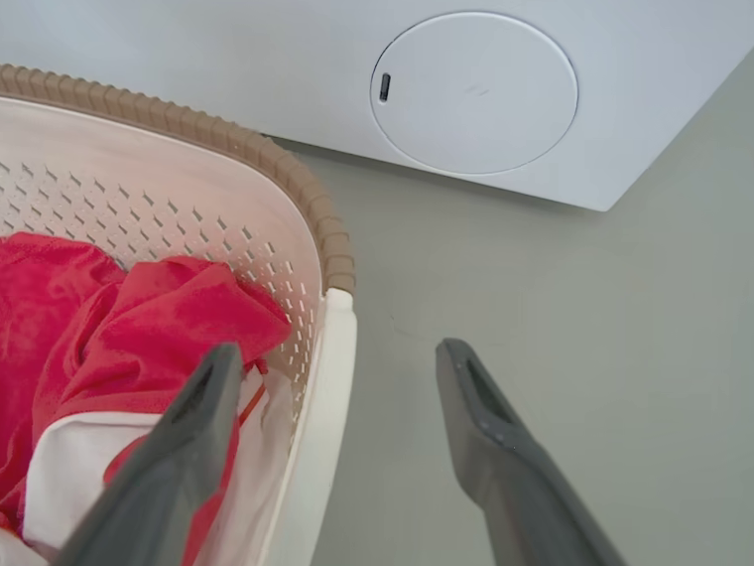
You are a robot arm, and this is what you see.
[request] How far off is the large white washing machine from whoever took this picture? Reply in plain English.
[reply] Around 8.9 inches.
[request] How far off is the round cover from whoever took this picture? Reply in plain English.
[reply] Around 9.4 inches.
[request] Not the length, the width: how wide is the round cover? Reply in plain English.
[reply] Best guess: 3.9 inches.
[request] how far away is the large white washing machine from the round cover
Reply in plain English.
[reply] Somewhere around 3.8 inches.
